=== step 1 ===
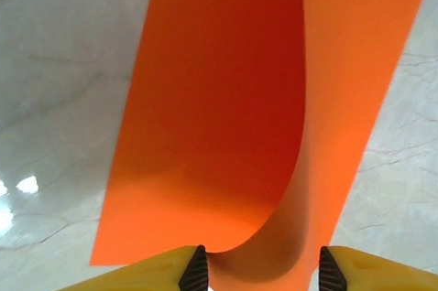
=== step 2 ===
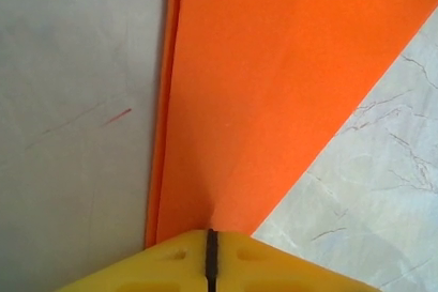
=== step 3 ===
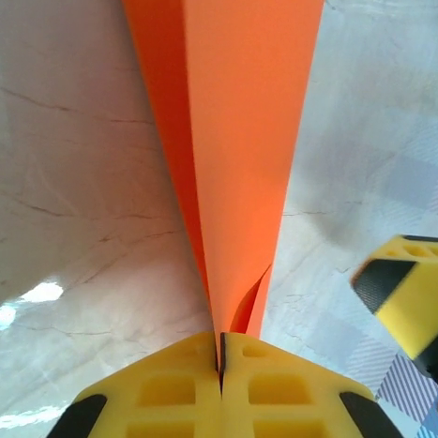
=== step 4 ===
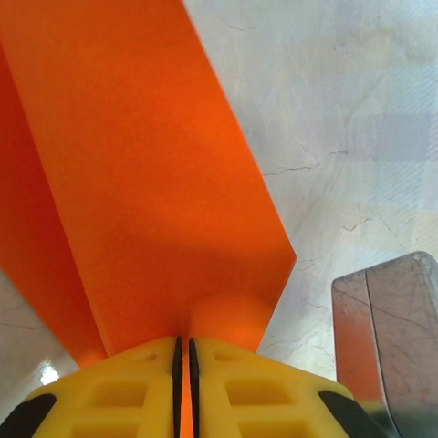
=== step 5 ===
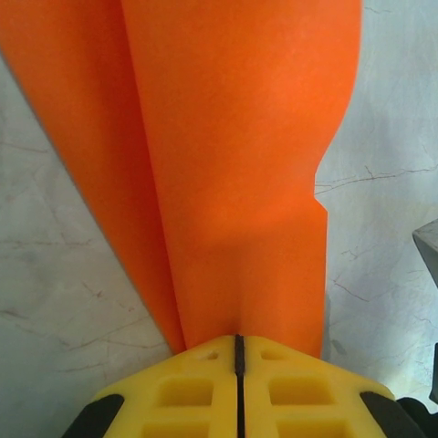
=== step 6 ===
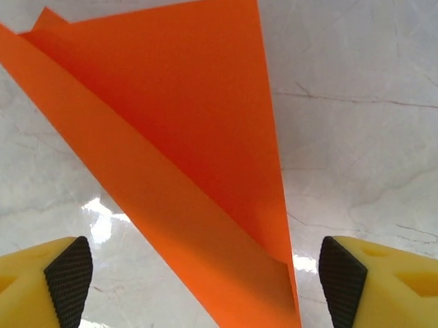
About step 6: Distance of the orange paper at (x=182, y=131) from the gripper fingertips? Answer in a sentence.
The orange paper at (x=182, y=131) is located 4.5 centimetres from the end effector's fingertips.
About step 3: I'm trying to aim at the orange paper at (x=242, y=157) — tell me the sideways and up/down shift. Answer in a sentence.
Before approaching the orange paper at (x=242, y=157), the arm must first move 0.8 centimetres to the right and 3.5 centimetres up.
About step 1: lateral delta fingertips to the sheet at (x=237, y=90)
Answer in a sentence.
Measured sideways from the fingers, the position of the sheet at (x=237, y=90) is 0.8 centimetres to the left.
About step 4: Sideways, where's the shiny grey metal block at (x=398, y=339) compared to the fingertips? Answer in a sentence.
The left/right gap between the gripper fingers and the shiny grey metal block at (x=398, y=339) measures 4.3 centimetres to the right.
